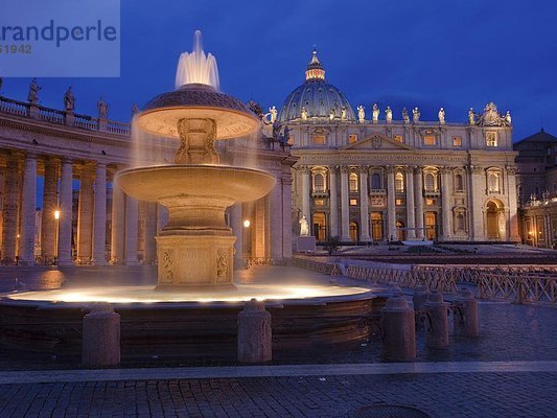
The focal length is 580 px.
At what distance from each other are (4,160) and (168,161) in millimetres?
10689

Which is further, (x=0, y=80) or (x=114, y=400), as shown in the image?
(x=0, y=80)

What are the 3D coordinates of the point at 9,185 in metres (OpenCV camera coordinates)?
(-16.82, -1.47, 36.49)

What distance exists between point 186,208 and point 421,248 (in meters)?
66.7

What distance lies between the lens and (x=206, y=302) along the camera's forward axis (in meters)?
10.1

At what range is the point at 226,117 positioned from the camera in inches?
580

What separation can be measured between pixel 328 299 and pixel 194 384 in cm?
382

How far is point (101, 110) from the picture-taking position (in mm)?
39166

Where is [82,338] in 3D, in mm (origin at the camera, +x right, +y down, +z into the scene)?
(-3307, 2173, 9813)

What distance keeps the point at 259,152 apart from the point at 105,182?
1275 centimetres

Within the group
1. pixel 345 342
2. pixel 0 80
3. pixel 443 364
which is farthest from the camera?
pixel 0 80

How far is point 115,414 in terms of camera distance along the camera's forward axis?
647 centimetres

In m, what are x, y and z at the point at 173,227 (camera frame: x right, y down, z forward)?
(-2.50, 0.44, 13.93)

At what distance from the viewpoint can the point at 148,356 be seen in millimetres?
9694

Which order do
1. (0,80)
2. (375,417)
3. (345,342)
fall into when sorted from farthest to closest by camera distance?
(0,80) > (345,342) > (375,417)

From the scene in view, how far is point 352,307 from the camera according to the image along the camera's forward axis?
1164cm

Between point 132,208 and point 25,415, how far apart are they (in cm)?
3374

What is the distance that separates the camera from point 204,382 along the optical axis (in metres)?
7.94

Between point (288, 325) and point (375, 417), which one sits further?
point (288, 325)

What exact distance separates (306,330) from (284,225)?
118 ft

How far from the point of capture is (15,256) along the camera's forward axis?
36.1 m

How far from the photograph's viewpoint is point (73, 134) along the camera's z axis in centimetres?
3654

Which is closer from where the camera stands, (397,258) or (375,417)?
(375,417)
